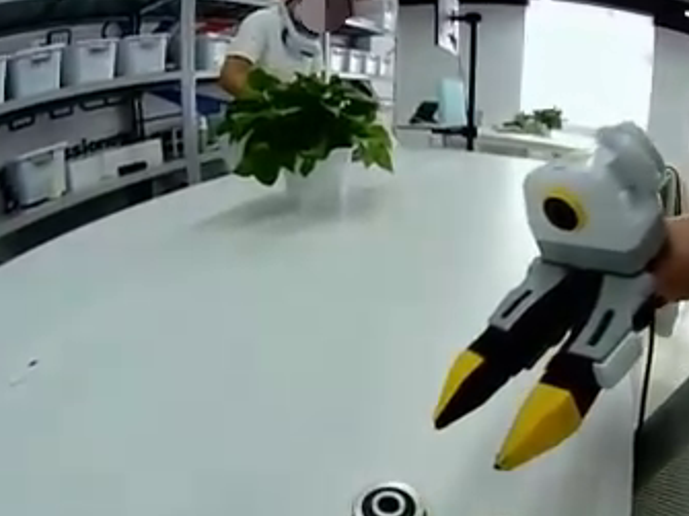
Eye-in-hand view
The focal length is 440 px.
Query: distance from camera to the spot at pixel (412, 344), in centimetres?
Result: 41.3
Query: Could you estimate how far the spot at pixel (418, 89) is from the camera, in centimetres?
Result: 543.7
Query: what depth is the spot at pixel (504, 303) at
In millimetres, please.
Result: 264
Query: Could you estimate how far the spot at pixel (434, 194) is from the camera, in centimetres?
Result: 103.0
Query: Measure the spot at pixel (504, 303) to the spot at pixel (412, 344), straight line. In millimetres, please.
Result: 163
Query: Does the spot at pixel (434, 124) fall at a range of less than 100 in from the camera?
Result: Yep.
